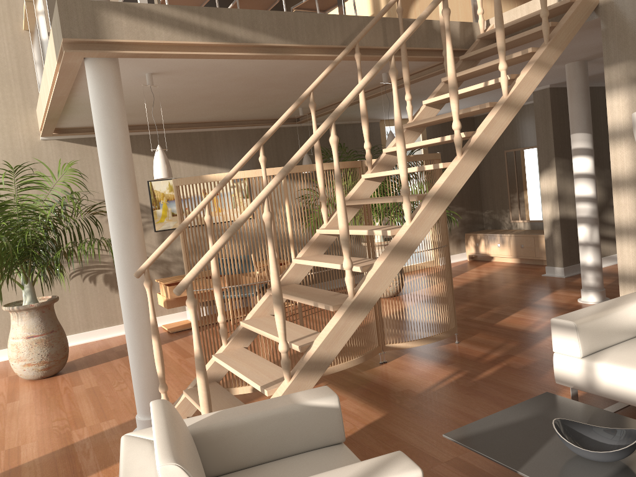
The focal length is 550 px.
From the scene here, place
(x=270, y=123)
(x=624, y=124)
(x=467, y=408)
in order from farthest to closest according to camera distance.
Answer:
(x=270, y=123)
(x=624, y=124)
(x=467, y=408)

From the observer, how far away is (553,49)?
355cm

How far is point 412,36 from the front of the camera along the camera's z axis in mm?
4339

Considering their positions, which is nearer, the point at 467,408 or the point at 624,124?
the point at 467,408

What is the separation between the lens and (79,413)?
4.13 meters

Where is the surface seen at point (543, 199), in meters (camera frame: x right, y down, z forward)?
(2.90, -0.50, 7.09)

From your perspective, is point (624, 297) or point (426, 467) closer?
point (426, 467)

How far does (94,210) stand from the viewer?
19.3ft

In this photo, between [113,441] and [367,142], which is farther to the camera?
[367,142]

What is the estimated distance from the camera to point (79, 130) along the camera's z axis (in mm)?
6324

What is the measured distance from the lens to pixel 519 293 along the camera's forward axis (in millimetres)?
6366

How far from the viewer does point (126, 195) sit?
344 centimetres

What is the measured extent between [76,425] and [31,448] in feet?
1.15

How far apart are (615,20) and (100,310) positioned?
5.86m

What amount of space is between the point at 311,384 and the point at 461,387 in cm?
147

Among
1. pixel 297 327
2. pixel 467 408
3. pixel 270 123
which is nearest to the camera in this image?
pixel 297 327

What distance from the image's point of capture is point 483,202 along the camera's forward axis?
30.9ft

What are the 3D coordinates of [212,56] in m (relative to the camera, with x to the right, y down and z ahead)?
(-0.70, -1.19, 3.62)

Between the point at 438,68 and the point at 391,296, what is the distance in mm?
2945

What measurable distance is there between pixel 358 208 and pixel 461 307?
263 cm

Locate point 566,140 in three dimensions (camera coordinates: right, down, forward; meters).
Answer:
(3.13, -1.23, 6.94)

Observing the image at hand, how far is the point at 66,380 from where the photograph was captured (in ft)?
16.5

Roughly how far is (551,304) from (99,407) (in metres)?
4.39
